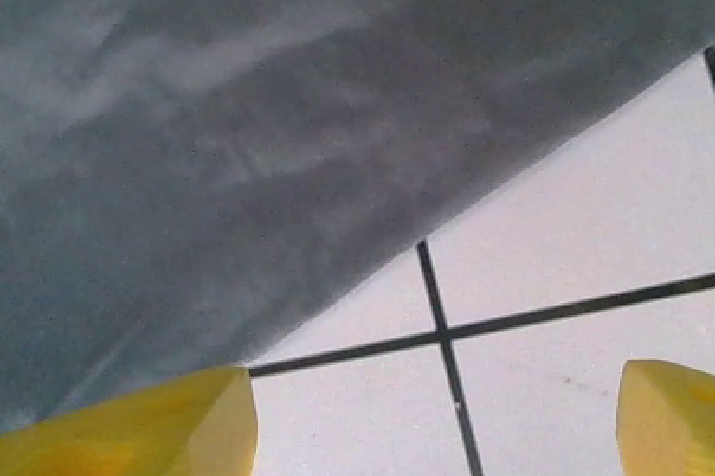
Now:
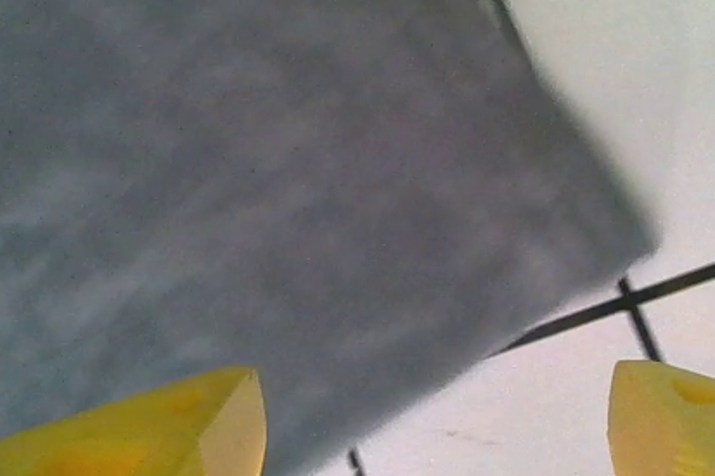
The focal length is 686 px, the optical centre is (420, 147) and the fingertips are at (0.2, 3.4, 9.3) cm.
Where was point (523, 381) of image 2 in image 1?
[652, 335]
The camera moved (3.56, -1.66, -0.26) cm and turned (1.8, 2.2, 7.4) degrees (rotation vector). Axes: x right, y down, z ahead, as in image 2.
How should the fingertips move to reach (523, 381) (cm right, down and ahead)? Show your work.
In image 1: (652, 335)
Lens distortion: small
Without the rotation = (652, 335) rotated by (-1.8, -2.2, -7.4) degrees = (648, 326)
Shift in x = 648 − 523 = 125 px
Pixels from centre = 648 − 420 = 228 px
Depth = (focal length × move right − pixels from centre × move ahead) ÷ shift = (686 × 3.56 − 228 × (-0.26)) ÷ 125 = (2442.16 − (-59.28)) ÷ 125 = 2501.44 ÷ 125 = 20.0 cm
Right of the camera = (x − centre x) × depth ÷ focal length = (523 − 420) × 20.0 ÷ 686 = 3.0 cm
Down from the camera = (y − centre y) × depth ÷ focal length = (381 − 147) × 20.0 ÷ 686 = 6.8 cm
Offset = (right, down, depth) − fingertips = (3.0, 6.8, 20.0) − (0.2, 3.4, 9.3) = (2.8, 3.4, 10.7) cm
Between the fingers? no
